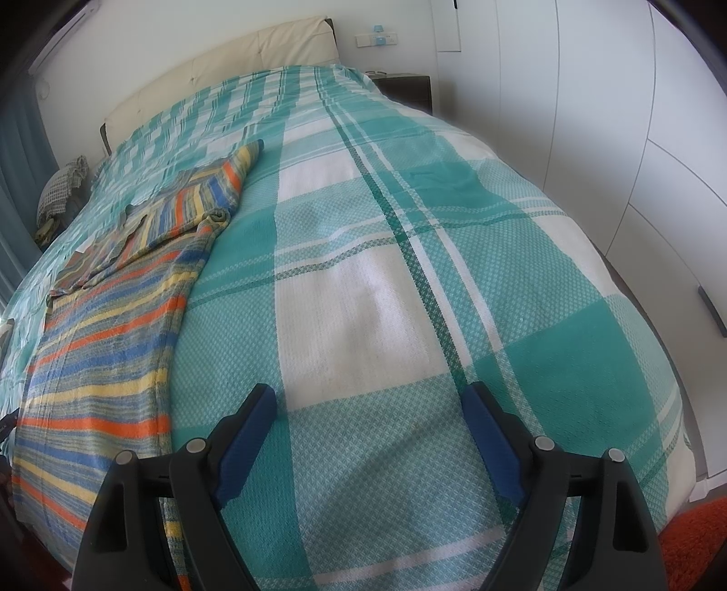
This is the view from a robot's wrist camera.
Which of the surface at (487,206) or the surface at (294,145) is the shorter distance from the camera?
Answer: The surface at (487,206) sits closer.
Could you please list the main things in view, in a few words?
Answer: Bed, striped cloth, nightstand, white cabinets, curtain, gripper fingers
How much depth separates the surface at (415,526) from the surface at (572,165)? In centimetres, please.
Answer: Looks like 59.3 cm.
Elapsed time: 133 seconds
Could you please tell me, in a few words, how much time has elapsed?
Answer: 133 seconds
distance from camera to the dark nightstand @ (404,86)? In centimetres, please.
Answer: 115.5 cm or so.
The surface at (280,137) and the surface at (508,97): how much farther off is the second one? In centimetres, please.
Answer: The gap is 48.7 cm.
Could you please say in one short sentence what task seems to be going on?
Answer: The grippers seem to be about to handle or tidy the bedding on the bed.
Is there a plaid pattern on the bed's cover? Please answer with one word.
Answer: Yes
